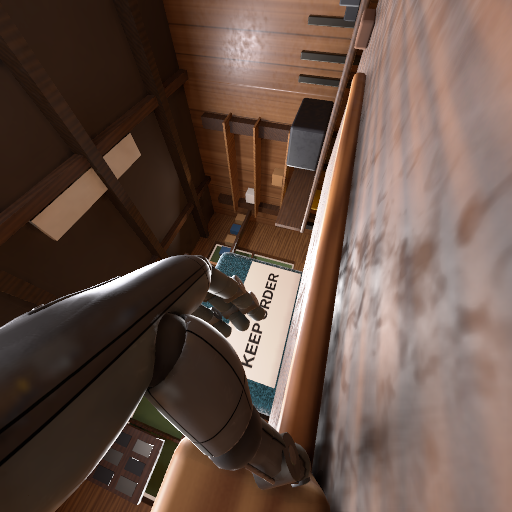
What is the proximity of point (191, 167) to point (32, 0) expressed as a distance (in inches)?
94.63

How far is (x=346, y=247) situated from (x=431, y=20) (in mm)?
236

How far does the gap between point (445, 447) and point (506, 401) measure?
3.0 centimetres

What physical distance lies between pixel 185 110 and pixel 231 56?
1.019 m

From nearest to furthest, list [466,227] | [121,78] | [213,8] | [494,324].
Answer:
[494,324]
[466,227]
[121,78]
[213,8]

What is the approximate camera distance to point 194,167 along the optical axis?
3.933m

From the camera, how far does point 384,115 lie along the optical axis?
0.290 meters

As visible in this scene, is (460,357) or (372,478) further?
(372,478)

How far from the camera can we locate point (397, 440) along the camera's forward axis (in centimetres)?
10.1

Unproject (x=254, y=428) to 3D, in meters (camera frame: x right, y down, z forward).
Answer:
(-0.001, 0.076, 0.096)

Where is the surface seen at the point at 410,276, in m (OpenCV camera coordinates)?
(0.089, 0.012, 0.126)

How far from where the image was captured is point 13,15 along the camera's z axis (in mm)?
1406

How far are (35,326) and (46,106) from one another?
2.418 m

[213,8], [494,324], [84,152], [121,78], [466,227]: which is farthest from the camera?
[213,8]

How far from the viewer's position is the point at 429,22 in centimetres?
20.9

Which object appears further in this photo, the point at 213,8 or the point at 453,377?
the point at 213,8

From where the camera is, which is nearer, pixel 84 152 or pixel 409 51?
pixel 409 51

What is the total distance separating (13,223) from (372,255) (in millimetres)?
2339

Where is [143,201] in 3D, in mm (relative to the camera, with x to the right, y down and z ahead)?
(-1511, -732, 2933)

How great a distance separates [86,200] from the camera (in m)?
2.074

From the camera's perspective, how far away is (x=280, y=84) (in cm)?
273.9

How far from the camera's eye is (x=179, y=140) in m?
3.081

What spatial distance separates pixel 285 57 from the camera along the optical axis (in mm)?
2510
